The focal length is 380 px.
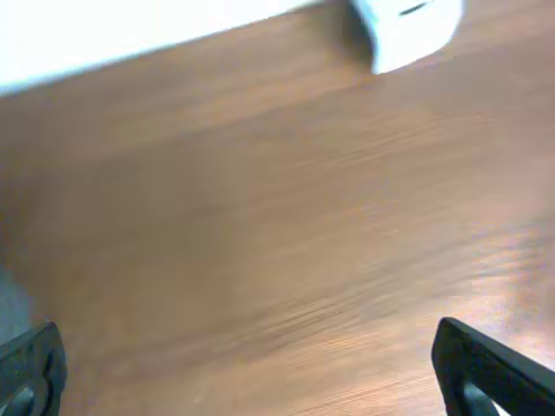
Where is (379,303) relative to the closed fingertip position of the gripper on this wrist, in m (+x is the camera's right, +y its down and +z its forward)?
(0.111, 0.064, 0.296)

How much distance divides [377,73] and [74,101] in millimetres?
392

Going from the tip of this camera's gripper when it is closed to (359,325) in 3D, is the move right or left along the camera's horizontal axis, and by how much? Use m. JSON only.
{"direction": "right", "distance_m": 0.089}

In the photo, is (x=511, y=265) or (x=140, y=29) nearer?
(x=511, y=265)

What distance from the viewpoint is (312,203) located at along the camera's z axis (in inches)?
16.76

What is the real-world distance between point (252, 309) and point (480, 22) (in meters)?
0.465

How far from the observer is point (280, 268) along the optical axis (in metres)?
0.403

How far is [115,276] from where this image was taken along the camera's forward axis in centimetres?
40.1

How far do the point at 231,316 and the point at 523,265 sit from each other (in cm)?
30.5

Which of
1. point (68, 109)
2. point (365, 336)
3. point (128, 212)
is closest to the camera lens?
point (365, 336)

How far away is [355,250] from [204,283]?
6.54 inches

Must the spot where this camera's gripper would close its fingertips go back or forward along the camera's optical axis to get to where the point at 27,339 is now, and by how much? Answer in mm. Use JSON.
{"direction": "back", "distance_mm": 17}

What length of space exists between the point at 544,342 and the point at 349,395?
0.195 m

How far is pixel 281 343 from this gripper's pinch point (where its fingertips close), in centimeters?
30.3

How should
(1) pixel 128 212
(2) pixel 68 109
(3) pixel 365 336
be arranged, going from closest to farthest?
(3) pixel 365 336 → (1) pixel 128 212 → (2) pixel 68 109

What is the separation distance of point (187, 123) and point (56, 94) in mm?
189

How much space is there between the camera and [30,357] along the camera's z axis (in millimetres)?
78

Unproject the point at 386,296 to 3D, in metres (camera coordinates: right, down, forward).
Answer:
(0.111, 0.091, 0.393)

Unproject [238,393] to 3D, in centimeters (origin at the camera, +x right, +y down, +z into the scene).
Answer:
(-3.8, 18.2, 36.4)

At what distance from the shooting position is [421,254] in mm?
407

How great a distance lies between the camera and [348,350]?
377mm

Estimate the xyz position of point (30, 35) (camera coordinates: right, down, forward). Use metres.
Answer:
(-0.317, -0.222, 0.457)

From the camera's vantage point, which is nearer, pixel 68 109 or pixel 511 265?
pixel 511 265

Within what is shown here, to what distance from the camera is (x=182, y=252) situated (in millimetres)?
409

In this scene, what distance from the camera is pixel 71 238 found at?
0.415 metres

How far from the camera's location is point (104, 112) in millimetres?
468

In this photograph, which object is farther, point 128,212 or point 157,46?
point 157,46
